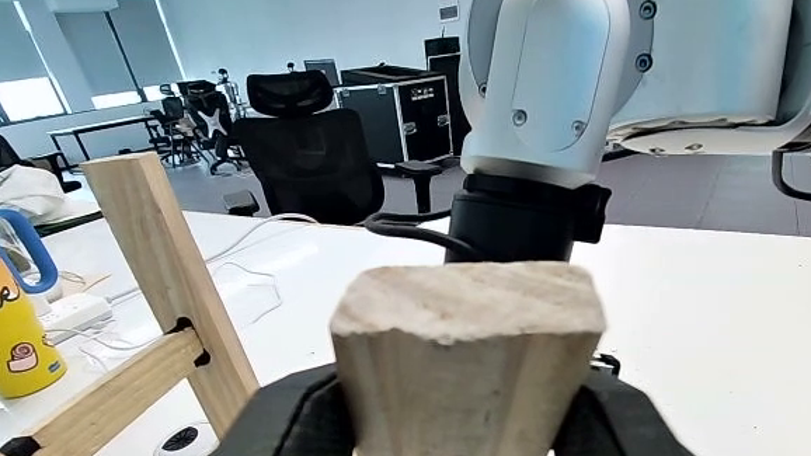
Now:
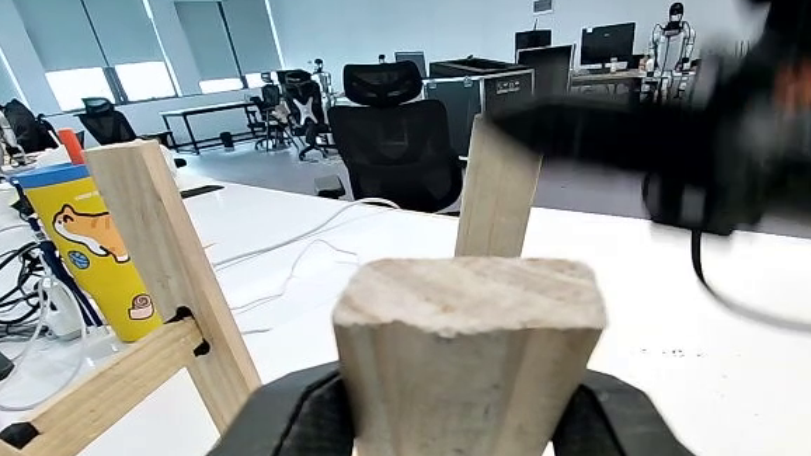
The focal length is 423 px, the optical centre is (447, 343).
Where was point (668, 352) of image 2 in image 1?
hidden
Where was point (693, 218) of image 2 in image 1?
moved
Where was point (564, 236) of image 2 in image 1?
hidden
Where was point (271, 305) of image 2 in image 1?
hidden
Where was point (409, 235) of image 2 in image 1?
[328, 250]
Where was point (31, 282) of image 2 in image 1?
out of view
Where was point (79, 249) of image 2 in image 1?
out of view
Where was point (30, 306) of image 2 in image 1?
out of view
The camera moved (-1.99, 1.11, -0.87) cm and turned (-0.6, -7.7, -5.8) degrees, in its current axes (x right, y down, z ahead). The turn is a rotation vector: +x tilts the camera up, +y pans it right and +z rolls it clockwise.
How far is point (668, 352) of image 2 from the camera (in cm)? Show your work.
Same point in image 1: hidden, so can't triangulate
Depth ≈ 41.2 cm
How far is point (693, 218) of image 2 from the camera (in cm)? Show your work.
Same point in image 1: it moved, so can't triangulate
Depth ≈ 14.9 cm
